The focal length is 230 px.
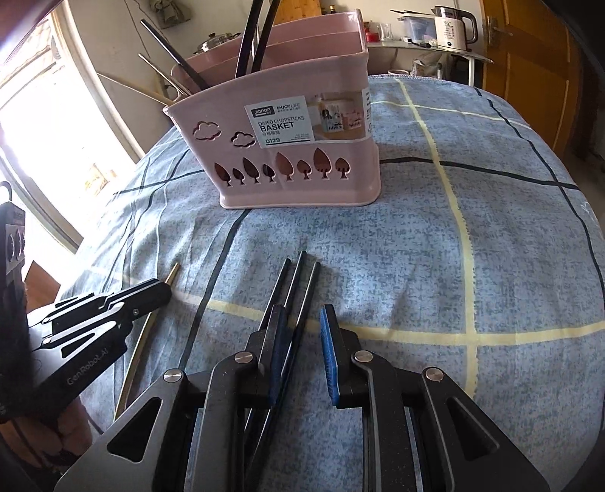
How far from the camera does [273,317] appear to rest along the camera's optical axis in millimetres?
108

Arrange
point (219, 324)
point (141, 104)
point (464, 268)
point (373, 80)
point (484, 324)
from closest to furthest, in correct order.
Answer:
point (484, 324) < point (464, 268) < point (219, 324) < point (373, 80) < point (141, 104)

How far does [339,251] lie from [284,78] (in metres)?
0.112

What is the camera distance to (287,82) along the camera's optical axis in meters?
0.103

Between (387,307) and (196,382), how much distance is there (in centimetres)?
10.1

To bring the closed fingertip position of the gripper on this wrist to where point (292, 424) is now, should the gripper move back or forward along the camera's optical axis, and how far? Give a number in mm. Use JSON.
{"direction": "back", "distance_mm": 32}

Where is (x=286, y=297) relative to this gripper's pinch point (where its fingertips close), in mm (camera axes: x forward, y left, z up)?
(9, 10, 10)

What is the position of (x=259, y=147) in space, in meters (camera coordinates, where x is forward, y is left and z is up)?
(0.149, 0.029, 0.074)

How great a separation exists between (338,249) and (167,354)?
5.59 inches

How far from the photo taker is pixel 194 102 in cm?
11.9

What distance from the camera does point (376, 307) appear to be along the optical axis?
0.401 ft

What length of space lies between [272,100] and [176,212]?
165mm

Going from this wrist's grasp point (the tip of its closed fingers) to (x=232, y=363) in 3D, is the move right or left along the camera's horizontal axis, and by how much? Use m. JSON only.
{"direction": "left", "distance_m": 0.025}

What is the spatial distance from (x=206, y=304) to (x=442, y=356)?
151 millimetres

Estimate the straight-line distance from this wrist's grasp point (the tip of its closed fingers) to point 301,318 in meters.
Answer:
0.001

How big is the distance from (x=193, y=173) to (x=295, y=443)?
0.298 m

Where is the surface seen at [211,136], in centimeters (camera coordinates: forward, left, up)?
(14.6, 6.6, 8.6)

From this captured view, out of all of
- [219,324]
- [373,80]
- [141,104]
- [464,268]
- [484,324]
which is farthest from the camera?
[141,104]

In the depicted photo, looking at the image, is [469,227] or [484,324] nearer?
[484,324]

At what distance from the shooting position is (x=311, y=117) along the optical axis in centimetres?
12.2

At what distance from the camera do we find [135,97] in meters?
0.869

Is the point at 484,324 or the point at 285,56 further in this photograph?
the point at 285,56

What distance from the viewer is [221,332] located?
0.136 metres

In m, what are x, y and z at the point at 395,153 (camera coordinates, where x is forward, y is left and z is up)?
(0.194, -0.090, 0.096)

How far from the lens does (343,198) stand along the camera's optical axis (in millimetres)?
169

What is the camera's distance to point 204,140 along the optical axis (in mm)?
150
